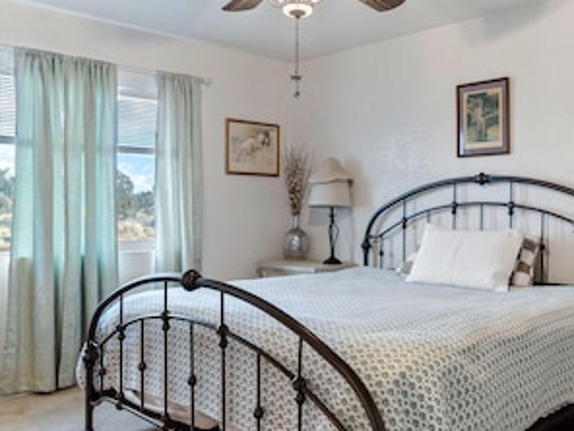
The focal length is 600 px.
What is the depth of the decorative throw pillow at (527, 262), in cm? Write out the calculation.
Endpoints: (531, 238), (520, 287)
Physical size: about 29.5 cm
Size in the image = sqrt((531 - 520)^2 + (287 - 238)^2) = 50 px
Distance from the camera = focal length * physical size / size in the image = 600 * 29.5 / 50 = 354.0 cm
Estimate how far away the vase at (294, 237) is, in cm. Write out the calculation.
Endpoints: (299, 214), (294, 260)
Physical size: about 39.3 cm
Size in the image = sqrt((299 - 294)^2 + (260 - 214)^2) = 46 px
Distance from the camera = focal length * physical size / size in the image = 600 * 39.3 / 46 = 512.6 cm
